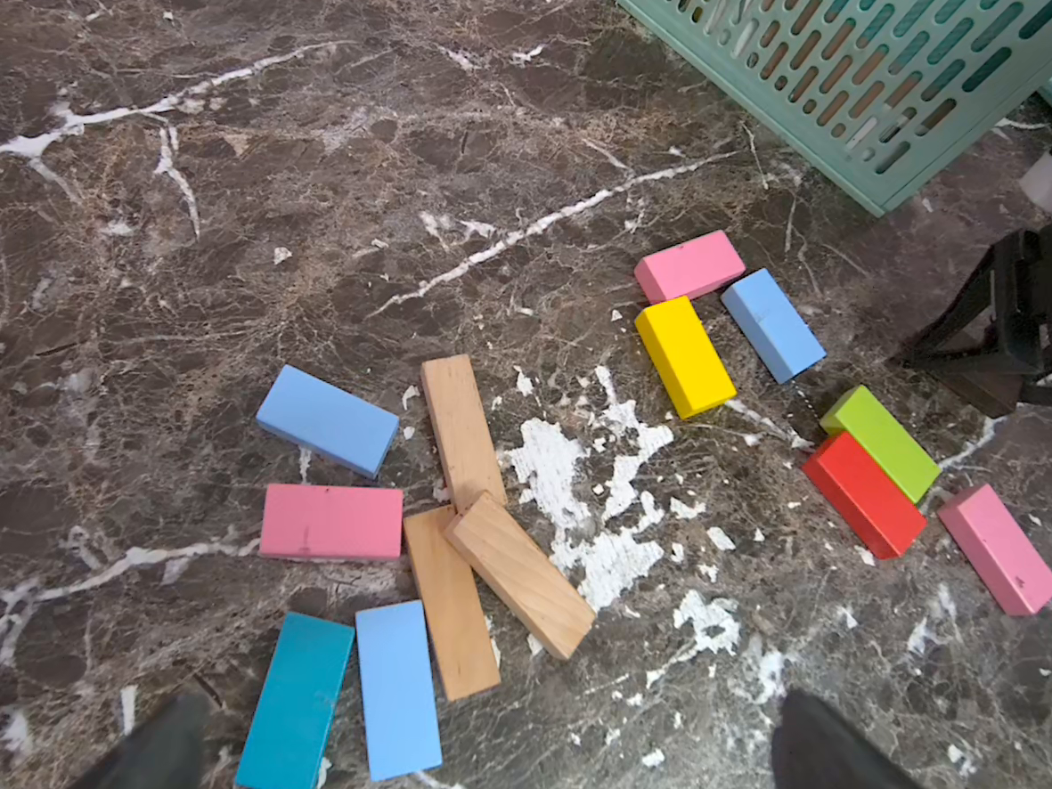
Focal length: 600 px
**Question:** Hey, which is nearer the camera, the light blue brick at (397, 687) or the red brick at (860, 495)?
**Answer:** light blue brick

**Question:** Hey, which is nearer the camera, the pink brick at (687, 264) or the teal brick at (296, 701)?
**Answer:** teal brick

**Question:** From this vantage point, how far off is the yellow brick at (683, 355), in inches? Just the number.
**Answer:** 12.9

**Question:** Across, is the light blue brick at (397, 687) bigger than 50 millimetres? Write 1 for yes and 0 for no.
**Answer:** 0

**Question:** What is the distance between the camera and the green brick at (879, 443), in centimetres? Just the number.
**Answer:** 33.1

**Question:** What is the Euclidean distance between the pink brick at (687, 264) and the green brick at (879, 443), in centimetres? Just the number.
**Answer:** 14.1

